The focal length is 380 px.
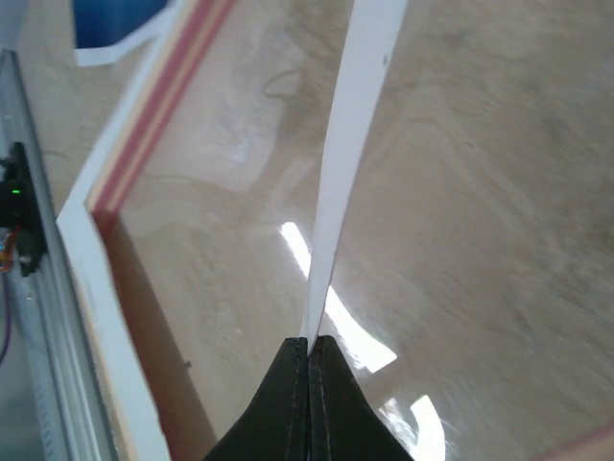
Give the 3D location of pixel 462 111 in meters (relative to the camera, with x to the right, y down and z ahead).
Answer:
(0.065, -0.049, 0.157)

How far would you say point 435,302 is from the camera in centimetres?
16.1

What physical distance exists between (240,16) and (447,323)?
227 mm

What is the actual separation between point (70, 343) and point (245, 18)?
374 mm

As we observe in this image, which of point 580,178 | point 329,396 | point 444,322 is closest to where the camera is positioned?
point 329,396

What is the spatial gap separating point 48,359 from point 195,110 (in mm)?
360

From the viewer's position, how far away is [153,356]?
29.7 centimetres

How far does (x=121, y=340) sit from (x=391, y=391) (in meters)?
0.21

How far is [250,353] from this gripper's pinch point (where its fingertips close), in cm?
14.4

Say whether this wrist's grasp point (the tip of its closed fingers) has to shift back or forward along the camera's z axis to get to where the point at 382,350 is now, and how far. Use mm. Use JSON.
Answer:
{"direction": "forward", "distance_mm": 79}

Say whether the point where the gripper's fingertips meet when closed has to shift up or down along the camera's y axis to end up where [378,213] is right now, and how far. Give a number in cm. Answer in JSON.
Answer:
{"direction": "up", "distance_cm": 4.0}

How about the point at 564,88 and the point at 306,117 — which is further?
the point at 306,117

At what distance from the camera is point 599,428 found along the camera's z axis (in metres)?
0.12

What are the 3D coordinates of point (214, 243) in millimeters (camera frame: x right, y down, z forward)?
(-63, 10, 255)

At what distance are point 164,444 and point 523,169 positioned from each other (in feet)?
0.88

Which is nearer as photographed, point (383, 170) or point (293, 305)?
point (383, 170)

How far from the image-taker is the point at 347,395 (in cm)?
6.5

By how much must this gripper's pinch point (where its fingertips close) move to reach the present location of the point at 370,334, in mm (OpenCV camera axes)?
(30, 17, 83)

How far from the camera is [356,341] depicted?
184 millimetres

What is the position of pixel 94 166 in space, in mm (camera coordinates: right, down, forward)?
(-187, -54, 327)

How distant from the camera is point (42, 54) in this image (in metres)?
0.51

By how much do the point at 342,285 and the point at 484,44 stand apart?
12.3 centimetres

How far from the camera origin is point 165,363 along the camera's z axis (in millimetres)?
286

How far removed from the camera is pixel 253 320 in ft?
0.75

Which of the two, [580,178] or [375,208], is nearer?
[580,178]

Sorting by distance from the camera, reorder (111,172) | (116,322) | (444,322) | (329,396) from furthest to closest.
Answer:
(111,172)
(116,322)
(444,322)
(329,396)

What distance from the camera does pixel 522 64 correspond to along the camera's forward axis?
14.3 centimetres
